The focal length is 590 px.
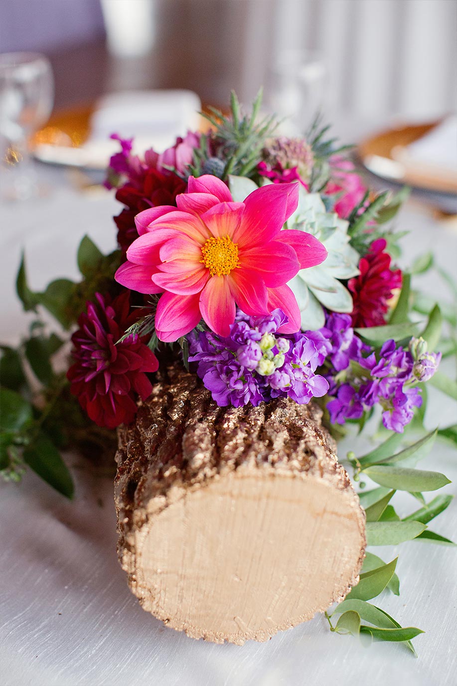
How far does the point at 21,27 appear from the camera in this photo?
2713 millimetres

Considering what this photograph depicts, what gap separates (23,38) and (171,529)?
2.94 m

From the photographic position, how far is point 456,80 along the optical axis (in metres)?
2.38

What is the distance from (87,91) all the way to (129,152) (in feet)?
7.87

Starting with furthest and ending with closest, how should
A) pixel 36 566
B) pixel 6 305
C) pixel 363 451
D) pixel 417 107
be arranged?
pixel 417 107 > pixel 6 305 > pixel 363 451 > pixel 36 566

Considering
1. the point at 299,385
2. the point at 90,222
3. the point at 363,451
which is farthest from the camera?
the point at 90,222

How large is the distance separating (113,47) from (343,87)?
172cm

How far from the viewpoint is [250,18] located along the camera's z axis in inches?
110

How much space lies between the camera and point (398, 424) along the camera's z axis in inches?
19.7

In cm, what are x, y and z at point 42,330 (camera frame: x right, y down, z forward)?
(-24, -2, 76)

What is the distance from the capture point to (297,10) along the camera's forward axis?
103 inches

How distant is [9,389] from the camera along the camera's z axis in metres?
0.70

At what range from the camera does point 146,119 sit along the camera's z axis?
112 cm

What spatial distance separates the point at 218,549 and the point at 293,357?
15cm

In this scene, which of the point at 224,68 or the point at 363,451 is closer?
the point at 363,451

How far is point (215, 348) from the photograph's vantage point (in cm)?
45

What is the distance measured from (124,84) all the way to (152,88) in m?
0.16

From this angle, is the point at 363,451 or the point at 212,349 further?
the point at 363,451

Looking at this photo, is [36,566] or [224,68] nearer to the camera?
[36,566]

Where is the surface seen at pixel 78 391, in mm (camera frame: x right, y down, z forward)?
(-127, 41, 503)

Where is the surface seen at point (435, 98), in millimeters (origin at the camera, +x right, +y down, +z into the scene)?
(848, -1003, 2428)

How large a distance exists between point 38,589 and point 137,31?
4.11m

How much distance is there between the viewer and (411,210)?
1.07 metres
